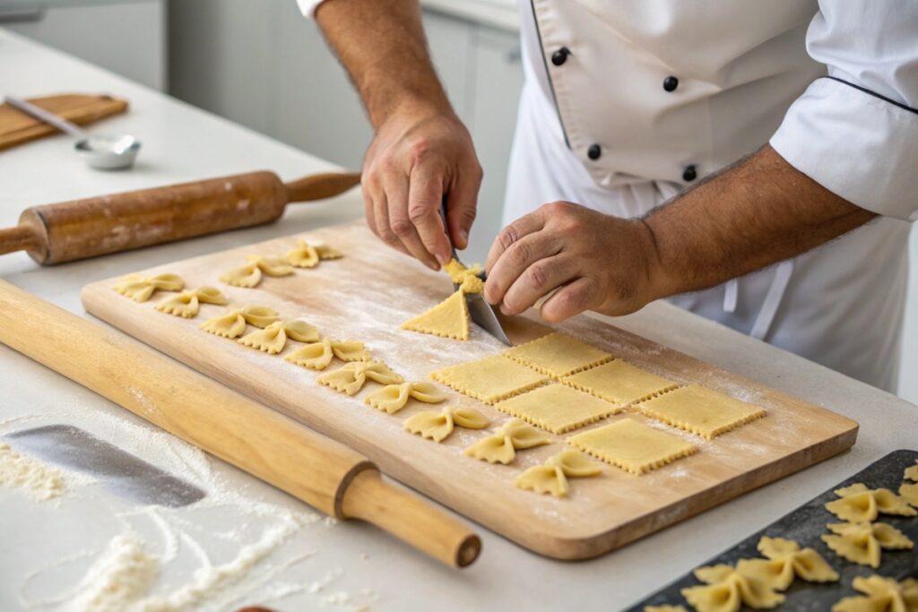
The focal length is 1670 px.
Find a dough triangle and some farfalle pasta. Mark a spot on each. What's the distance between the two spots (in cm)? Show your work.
Dough triangle: at (444, 318), depth: about 132.9 cm
Farfalle pasta: at (788, 564), depth: about 103.3 cm
Offset in the image plane: about 26.2 cm
Depth offset = 132.9 - 103.3 = 29.6 cm
Total distance = sqrt(offset in the image plane^2 + depth offset^2) = sqrt(26.2^2 + 29.6^2) = 39.5 cm
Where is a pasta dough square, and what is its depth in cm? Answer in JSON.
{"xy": [558, 408], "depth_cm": 120.2}
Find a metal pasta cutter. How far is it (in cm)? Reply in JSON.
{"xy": [476, 299], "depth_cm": 133.6}
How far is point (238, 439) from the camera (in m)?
1.105
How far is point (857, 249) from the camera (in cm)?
147.1
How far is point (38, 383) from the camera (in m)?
1.219
